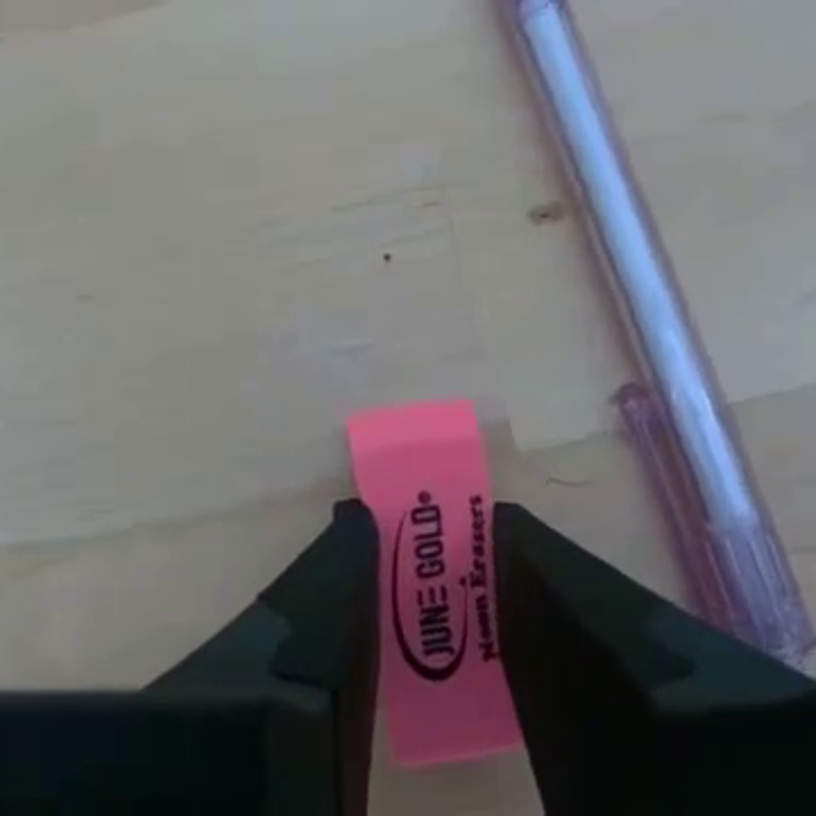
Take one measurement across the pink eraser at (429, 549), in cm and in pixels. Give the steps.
Actual size ~ 4.6 cm
Edge pixels: (412, 404), (456, 760)
Apparent size = sqrt((456 - 412)**2 + (760 - 404)**2) = 359 px
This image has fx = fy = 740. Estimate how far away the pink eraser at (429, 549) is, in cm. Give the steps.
Depth = focal length * actual size / apparent size = 740 * 4.6 / 359 = 9.5 cm
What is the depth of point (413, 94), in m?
0.118
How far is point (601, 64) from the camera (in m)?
0.119
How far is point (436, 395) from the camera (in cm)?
11.0
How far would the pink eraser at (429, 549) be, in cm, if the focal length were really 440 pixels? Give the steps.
Depth = focal length * actual size / apparent size = 440 * 4.6 / 359 = 5.6 cm
